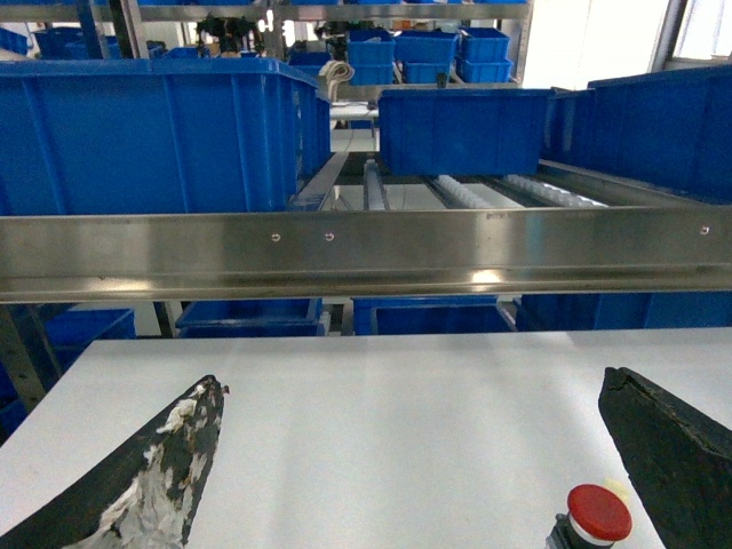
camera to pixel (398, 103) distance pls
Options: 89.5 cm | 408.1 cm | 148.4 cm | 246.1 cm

89.5 cm

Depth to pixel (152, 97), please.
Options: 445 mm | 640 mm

445 mm

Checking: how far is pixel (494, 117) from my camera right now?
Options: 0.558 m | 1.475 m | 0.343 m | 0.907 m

0.907 m

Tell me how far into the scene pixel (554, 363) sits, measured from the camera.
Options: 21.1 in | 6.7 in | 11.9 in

21.1 in

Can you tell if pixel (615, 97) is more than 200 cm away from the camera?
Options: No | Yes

No

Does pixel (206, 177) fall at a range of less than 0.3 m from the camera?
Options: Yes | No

No

